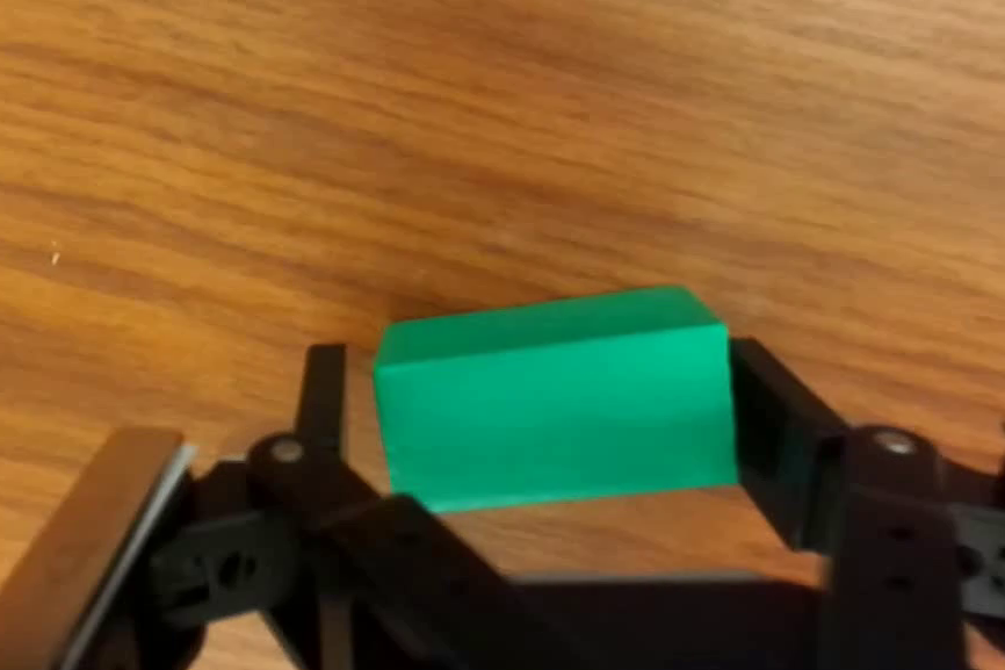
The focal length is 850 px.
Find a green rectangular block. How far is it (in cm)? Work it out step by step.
Location: (557, 420)
Edges: (377, 418), (731, 382)
Size in pixels = sqrt((731 - 377)**2 + (418 - 382)**2) = 356 px
True size ~ 6.1 cm
Distance from the camera = focal length * true size / size in pixels = 850 * 6.1 / 356 = 14.6 cm
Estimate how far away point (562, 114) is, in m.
0.179
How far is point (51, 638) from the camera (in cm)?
8.4
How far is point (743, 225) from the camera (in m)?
0.181
